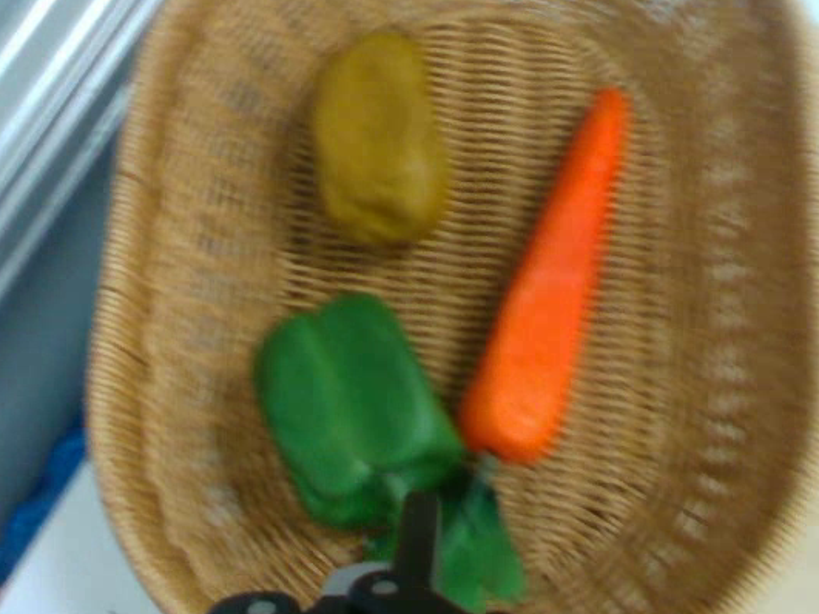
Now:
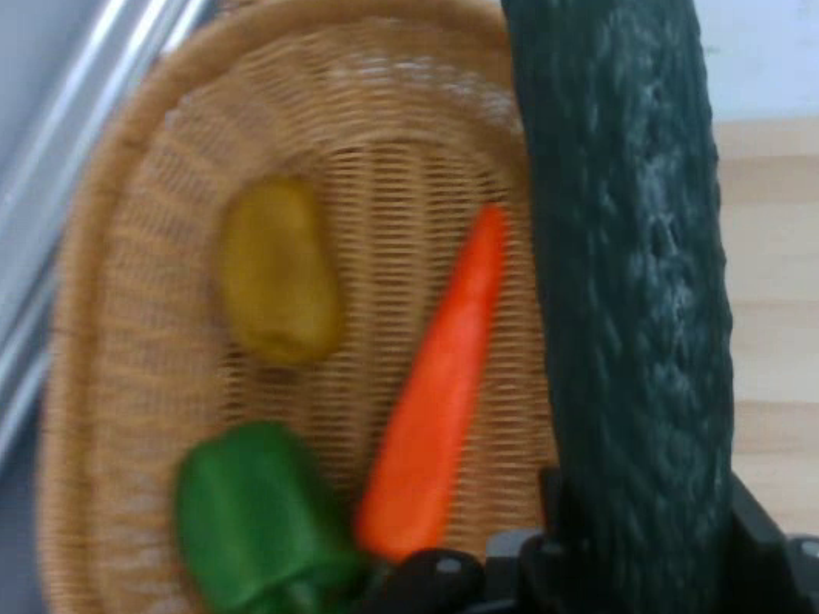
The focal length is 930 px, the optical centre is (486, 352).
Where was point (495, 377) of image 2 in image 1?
[600, 270]
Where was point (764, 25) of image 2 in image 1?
out of view
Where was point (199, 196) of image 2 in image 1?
[269, 60]
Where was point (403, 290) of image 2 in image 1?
[499, 178]
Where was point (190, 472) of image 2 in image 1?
[280, 344]
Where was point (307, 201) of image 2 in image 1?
[415, 59]
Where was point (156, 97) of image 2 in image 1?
out of view
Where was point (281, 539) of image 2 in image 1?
[396, 418]
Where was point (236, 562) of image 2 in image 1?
[342, 443]
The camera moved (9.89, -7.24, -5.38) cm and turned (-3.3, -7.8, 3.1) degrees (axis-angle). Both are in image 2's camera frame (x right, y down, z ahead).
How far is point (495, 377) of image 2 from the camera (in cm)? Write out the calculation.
Same point in image 1: (600, 270)
Lens distortion: small
Without the rotation = (600, 270) rotated by (3.3, 7.8, -3.1) degrees = (726, 203)
Parallax in x = 726 - 495 = 231 px
Pixels from centre = 726 - 486 = 240 px
Depth = (focal length × move right - pixels from centre × move ahead) / parallax = (930 × 9.89 - 240 × (-5.38)) / 231 = (9197.7 - (-1291.2)) / 231 = 10488.9 / 231 = 45.4 cm
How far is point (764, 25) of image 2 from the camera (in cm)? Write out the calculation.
Same point in image 1: out of view, so can't triangulate
Depth by eye ≈ 46.3 cm
